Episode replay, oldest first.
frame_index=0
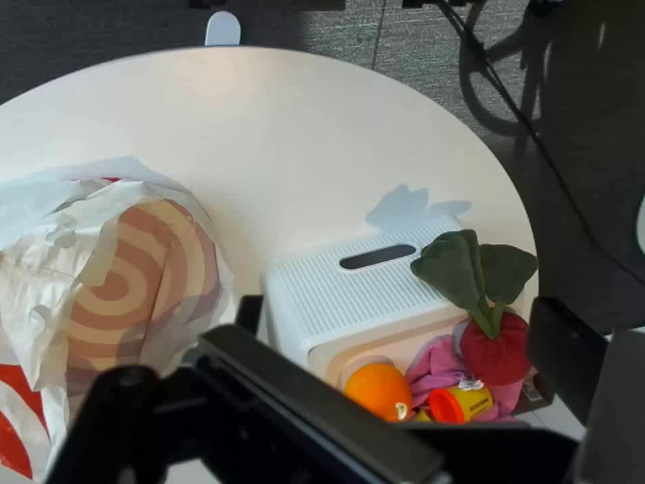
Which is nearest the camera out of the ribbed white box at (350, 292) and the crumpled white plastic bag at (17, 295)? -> the crumpled white plastic bag
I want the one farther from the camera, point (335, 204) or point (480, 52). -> point (480, 52)
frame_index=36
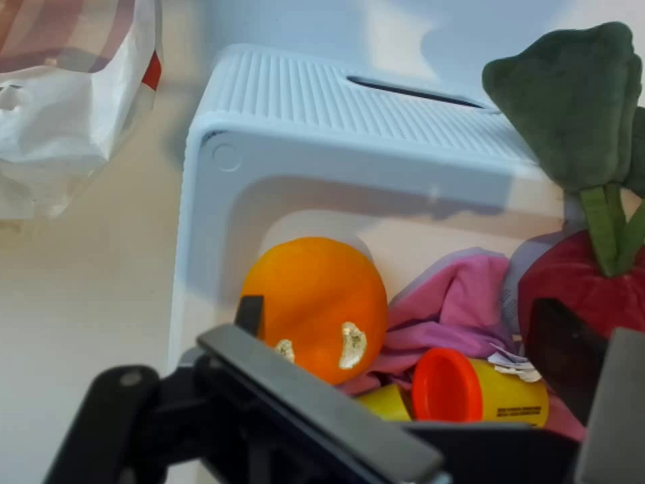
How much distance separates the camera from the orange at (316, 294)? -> approximately 259 millimetres
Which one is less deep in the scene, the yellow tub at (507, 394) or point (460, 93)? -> the yellow tub at (507, 394)
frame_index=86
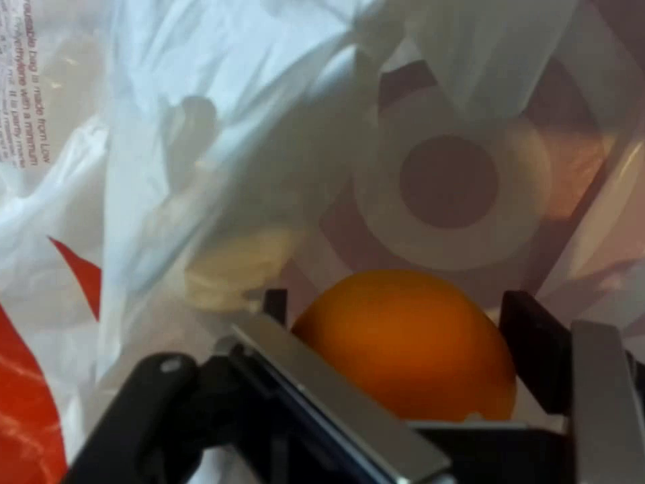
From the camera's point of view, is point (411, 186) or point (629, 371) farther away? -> point (411, 186)
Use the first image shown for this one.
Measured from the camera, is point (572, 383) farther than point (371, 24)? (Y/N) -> N
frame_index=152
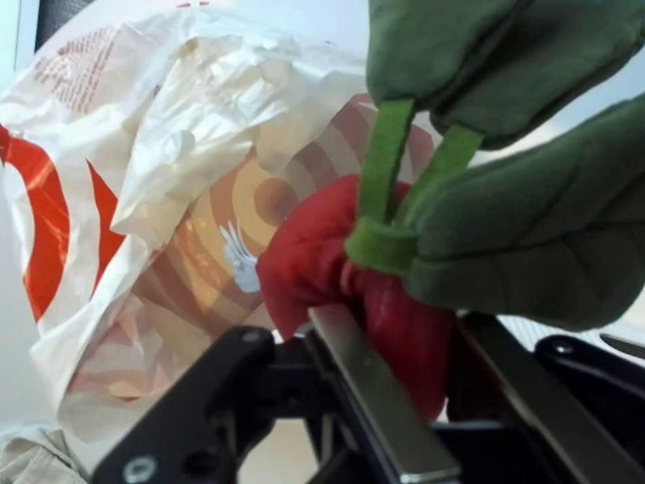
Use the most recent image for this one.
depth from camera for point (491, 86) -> approximately 123 millimetres
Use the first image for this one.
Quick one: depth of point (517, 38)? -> approximately 1442 millimetres
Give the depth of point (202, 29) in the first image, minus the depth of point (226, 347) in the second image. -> 1111 millimetres
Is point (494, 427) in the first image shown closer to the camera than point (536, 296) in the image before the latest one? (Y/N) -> Y
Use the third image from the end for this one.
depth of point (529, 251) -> approximately 276 millimetres
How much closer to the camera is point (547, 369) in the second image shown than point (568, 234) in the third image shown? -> 68 millimetres
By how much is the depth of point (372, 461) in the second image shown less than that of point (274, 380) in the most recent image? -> 32 millimetres
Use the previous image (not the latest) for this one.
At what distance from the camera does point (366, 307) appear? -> approximately 145 millimetres
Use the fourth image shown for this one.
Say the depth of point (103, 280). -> approximately 314 millimetres
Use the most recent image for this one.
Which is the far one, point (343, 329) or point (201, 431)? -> point (343, 329)
